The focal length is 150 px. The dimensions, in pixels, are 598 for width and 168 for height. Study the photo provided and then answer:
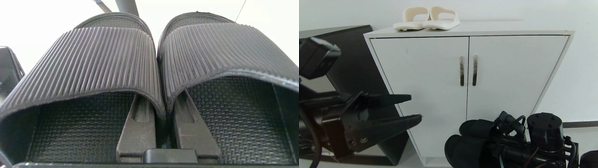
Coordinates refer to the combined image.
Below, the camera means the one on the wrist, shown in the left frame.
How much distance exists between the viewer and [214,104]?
11.6 cm

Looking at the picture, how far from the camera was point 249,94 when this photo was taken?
12.3cm

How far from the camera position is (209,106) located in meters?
0.114

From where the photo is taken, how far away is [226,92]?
0.412ft

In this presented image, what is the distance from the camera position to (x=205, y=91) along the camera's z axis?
11.9 centimetres

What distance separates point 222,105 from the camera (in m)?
0.121
